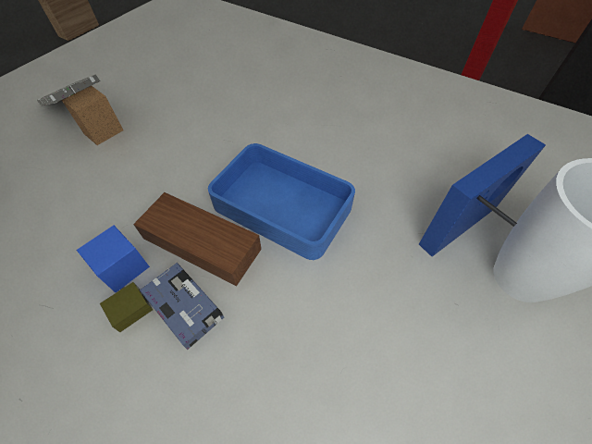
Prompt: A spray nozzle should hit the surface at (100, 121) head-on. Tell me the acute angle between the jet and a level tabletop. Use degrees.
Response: 0

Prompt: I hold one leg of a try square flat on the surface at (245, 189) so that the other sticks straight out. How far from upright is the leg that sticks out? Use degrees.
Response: 0

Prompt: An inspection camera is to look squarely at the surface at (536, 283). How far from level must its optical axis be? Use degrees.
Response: 8

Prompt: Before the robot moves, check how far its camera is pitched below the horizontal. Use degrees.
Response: 55

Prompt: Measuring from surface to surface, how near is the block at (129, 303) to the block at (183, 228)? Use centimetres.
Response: 5.0

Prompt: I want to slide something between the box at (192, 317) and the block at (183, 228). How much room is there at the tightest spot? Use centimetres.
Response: 1.1

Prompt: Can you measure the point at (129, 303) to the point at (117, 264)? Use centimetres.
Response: 4.2

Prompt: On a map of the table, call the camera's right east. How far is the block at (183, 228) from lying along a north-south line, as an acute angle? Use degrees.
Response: 62

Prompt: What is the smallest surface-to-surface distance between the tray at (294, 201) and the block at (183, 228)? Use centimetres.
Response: 1.5

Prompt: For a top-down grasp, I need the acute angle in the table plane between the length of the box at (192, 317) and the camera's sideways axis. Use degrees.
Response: 45

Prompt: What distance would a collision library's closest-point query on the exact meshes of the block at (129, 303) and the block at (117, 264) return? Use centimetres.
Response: 1.2

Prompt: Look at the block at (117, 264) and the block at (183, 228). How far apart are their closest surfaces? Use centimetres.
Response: 1.6

